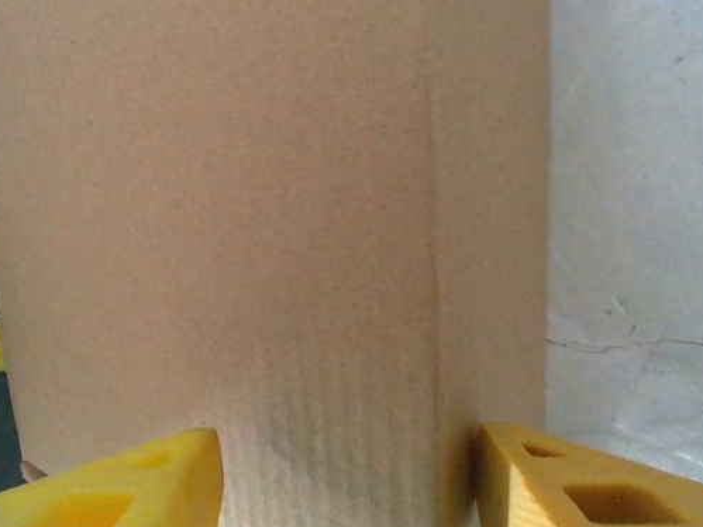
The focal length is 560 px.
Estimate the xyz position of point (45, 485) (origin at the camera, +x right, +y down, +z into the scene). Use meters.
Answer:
(-0.039, 0.029, 0.070)

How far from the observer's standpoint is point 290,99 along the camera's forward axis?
7.8 cm

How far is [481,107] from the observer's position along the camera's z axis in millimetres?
80

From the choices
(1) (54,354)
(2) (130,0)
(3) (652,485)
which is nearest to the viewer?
(3) (652,485)

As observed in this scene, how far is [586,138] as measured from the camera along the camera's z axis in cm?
10.8

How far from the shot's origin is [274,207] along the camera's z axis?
0.277ft

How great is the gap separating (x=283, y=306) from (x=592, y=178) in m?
0.066

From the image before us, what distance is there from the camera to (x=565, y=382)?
0.396 ft

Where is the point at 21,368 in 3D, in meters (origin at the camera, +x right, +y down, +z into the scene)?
(-0.098, 0.031, 0.162)

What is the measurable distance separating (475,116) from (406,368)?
37 millimetres

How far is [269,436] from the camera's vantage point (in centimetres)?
9.7

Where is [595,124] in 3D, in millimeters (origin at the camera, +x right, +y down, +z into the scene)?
(47, -27, 106)

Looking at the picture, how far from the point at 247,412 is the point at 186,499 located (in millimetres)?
24

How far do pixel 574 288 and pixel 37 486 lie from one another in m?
0.100

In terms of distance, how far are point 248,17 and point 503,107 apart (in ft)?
0.137

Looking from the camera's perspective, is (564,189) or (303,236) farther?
(564,189)

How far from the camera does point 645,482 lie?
0.232ft

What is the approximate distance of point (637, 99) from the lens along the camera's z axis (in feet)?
0.332

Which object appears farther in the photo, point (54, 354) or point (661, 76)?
point (54, 354)

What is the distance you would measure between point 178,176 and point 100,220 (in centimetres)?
3.0

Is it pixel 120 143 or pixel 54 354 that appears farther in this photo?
pixel 54 354

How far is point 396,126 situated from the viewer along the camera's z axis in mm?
69

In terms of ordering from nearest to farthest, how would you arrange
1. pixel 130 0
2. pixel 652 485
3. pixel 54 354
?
pixel 652 485 → pixel 130 0 → pixel 54 354
